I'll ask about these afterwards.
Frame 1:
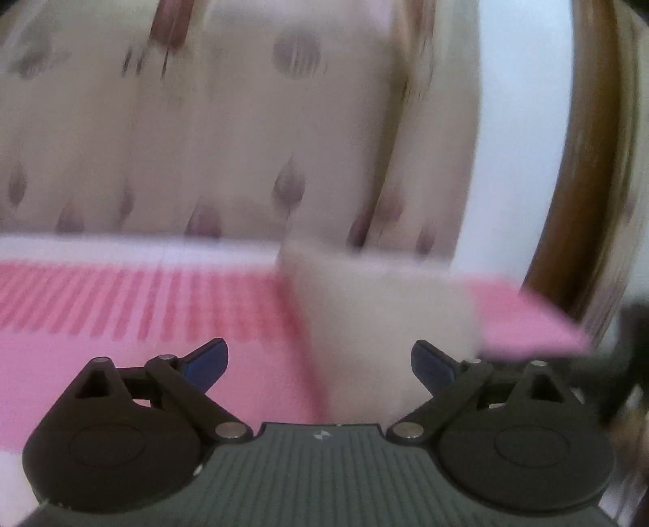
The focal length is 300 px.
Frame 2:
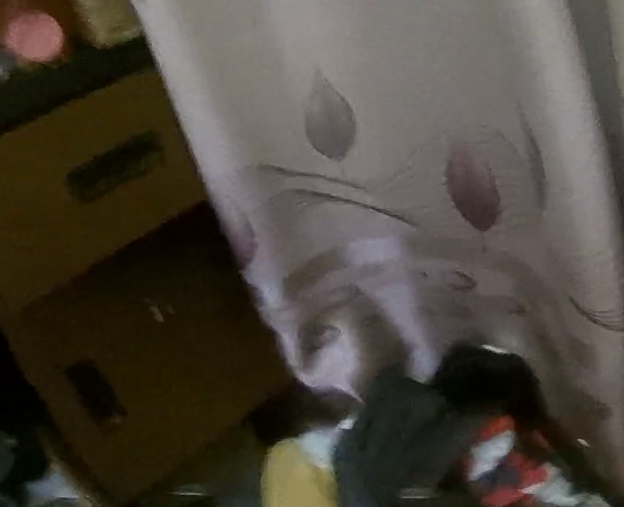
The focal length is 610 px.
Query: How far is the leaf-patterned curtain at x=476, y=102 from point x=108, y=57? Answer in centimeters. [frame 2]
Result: The distance is about 32.5 centimeters.
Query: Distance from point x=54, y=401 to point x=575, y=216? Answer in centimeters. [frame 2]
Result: Approximately 51.3 centimeters.
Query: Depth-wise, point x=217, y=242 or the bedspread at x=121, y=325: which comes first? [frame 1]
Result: the bedspread at x=121, y=325
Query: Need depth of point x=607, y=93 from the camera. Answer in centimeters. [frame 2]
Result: The depth is 31.5 centimeters.
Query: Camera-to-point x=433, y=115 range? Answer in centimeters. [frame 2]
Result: Looks like 49.0 centimeters.
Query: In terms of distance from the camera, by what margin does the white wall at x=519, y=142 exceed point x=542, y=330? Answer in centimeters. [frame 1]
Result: Estimated 15.8 centimeters.
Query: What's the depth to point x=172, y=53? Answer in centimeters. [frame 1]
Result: That's 31.1 centimeters.
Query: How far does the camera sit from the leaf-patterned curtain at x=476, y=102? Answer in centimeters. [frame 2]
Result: Estimated at 43.8 centimeters.
